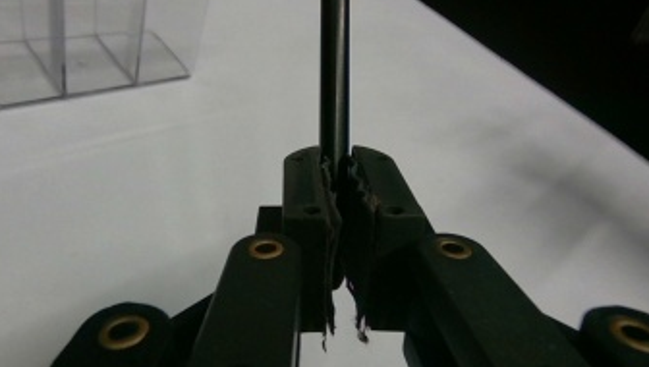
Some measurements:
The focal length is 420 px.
Question: Distance of the pen seen at (x=331, y=45) from the lens (inches)? Round it. Number only.
Answer: 4

Question: Checking: how far is the spot at (x=391, y=252) from my camera right now (inches)? Round it. Number only.
Answer: 3

Question: Determine the additional camera distance of the spot at (x=296, y=72) over the spot at (x=45, y=82). In inches, please. Round it. Number only.
Answer: 5

Question: Using depth, how far is the pen seen at (x=331, y=45) from the spot at (x=267, y=109) (inches)? Round it. Number only.
Answer: 8

